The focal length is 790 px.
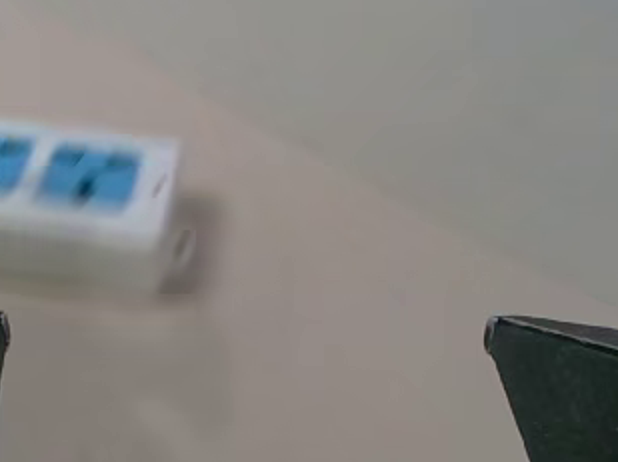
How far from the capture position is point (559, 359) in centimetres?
9.1

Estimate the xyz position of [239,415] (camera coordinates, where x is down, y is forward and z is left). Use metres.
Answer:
(0.059, 0.252, 0.023)

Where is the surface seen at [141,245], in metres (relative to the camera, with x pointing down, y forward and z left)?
(0.005, 0.275, 0.060)

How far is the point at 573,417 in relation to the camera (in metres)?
0.088

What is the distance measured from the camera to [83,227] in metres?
0.270

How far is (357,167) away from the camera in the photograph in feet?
1.168

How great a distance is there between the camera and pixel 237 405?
0.834ft

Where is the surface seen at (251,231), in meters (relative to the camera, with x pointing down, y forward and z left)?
(0.000, 0.311, 0.023)

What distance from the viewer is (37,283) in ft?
0.886

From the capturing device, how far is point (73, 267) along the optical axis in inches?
10.94

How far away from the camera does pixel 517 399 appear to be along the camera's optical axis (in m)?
0.101

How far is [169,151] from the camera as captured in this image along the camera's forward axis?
0.307 meters
